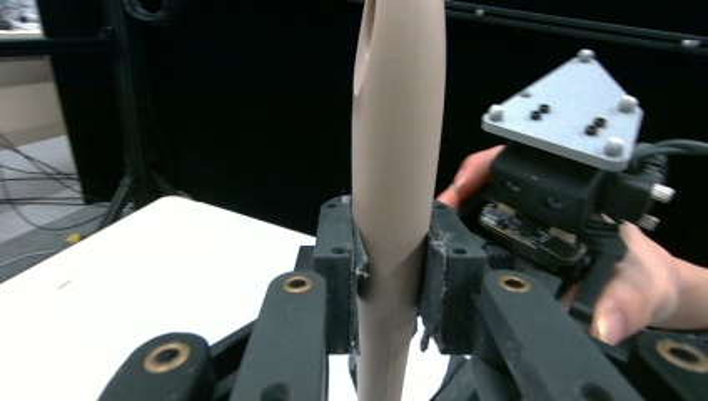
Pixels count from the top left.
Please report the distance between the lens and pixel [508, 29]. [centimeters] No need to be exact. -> 95
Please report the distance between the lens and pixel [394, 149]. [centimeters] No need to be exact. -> 8
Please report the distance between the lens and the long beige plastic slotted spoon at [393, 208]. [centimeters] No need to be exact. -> 9
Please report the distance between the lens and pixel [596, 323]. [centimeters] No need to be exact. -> 15
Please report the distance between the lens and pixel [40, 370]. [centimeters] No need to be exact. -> 34
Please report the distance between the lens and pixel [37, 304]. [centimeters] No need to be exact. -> 40
